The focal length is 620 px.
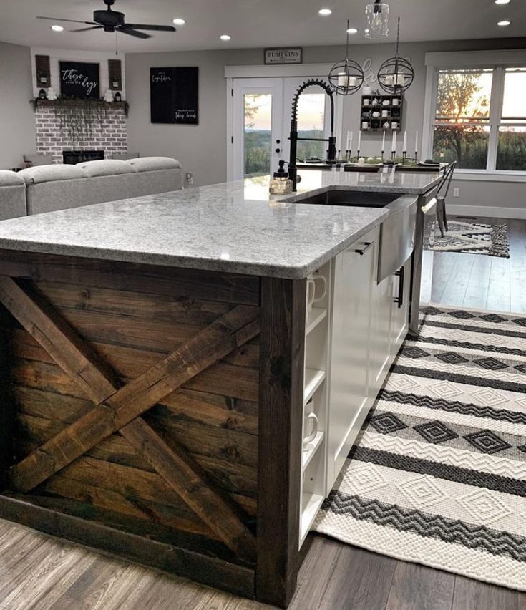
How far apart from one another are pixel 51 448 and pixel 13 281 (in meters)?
0.49

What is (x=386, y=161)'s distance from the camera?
20.9ft

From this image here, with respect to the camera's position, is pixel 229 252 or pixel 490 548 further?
pixel 490 548

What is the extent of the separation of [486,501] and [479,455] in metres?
0.31

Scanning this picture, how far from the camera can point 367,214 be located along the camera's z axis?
2.26m

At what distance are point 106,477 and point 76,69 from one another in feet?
32.8

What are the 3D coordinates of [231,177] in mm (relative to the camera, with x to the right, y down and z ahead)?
(-542, -2186, 10633)

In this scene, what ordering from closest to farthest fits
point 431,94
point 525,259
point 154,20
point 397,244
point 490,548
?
point 490,548 → point 397,244 → point 525,259 → point 154,20 → point 431,94

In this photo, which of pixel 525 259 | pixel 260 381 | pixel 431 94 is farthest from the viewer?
pixel 431 94

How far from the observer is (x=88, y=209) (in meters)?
2.29

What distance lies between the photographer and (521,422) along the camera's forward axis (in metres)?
2.58

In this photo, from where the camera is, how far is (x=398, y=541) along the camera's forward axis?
1.82 metres

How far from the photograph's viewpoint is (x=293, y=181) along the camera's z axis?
3.13m

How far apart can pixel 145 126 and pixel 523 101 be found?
6198 millimetres

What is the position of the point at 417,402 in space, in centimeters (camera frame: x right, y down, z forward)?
(69, 43, 277)

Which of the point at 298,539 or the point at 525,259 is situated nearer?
the point at 298,539

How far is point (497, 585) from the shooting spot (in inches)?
64.7

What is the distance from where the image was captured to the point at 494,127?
9.29 meters

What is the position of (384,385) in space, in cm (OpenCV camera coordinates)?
(58, 38, 295)

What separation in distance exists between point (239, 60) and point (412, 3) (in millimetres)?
4043

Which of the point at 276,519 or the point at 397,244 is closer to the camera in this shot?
the point at 276,519

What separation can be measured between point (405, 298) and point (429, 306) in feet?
3.01

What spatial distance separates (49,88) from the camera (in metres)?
10.2
